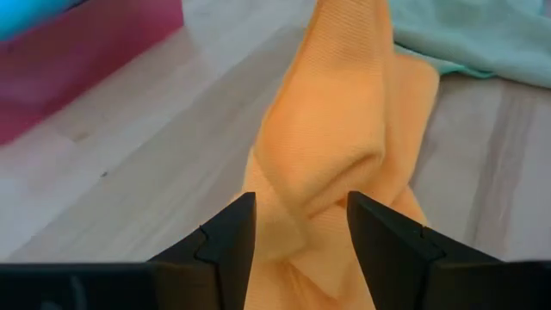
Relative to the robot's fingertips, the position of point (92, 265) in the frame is lower.
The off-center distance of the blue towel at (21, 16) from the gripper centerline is 20.0cm to the left.
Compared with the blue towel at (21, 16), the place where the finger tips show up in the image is lower.
